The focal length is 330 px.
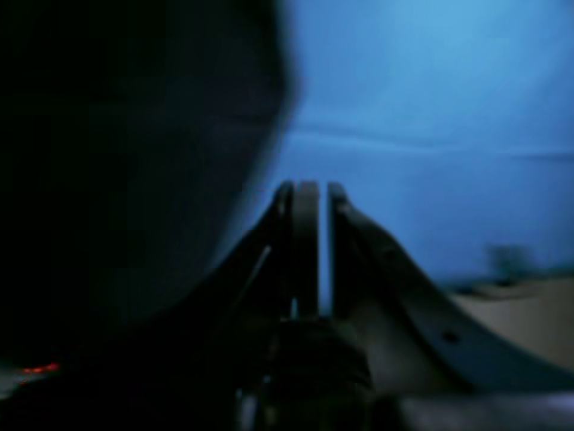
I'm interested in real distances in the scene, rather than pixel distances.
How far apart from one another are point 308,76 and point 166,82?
13.8 cm

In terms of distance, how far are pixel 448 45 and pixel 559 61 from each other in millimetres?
225

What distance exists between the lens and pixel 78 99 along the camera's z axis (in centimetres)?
25.1

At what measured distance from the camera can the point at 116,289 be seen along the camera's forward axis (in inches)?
9.15

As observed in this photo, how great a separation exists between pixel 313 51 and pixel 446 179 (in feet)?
0.697

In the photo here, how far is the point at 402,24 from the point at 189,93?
0.986 feet

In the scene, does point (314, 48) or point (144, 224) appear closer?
point (144, 224)

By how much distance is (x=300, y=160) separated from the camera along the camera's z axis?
12.18 inches

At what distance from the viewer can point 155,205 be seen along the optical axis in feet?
0.837

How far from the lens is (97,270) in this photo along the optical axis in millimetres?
231

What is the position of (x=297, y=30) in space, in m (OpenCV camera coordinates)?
(0.012, -0.196, 0.349)

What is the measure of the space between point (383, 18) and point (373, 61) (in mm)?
76

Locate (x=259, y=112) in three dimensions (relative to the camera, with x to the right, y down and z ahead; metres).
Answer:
(-0.024, -0.095, 0.308)

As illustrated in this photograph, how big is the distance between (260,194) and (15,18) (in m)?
0.211

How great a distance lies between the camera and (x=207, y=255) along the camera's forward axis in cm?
26.2

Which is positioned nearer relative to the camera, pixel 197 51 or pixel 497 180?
pixel 197 51

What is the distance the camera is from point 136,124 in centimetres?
26.3

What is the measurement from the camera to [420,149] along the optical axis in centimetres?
37.3

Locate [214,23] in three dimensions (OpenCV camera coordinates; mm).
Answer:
(-65, -177, 309)

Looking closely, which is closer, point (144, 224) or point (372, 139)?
point (144, 224)

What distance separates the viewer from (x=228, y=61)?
0.307m
